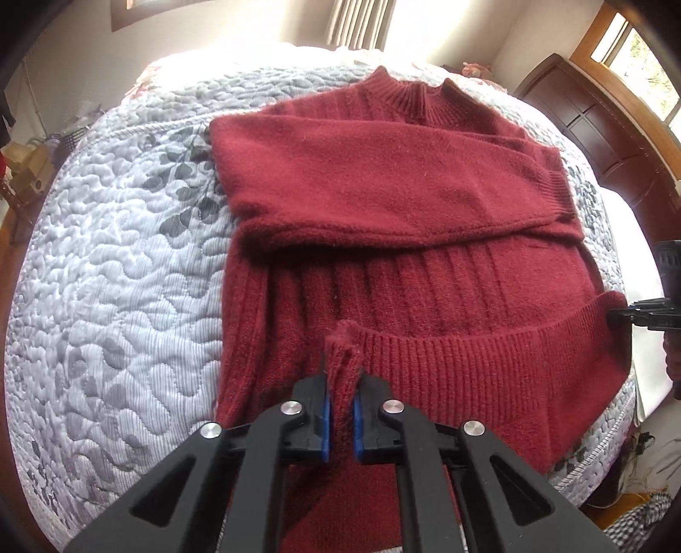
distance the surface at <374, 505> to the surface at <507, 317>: 175 millimeters.
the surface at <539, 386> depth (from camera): 148 millimeters.
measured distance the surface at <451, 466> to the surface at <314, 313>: 115 millimeters.
